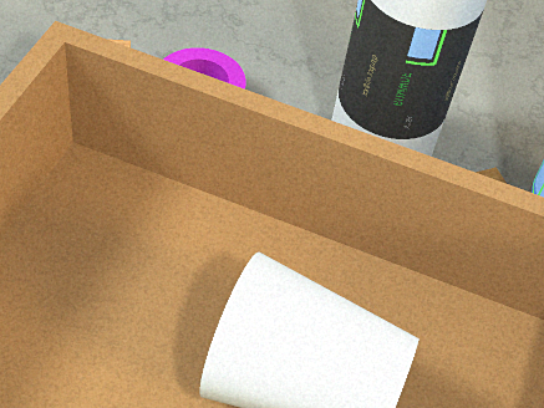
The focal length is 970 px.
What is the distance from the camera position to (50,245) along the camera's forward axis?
48.4 centimetres

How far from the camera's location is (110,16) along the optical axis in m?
0.600

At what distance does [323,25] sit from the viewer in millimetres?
616

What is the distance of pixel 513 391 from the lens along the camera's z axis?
46.0cm

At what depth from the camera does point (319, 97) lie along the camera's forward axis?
57.5 centimetres

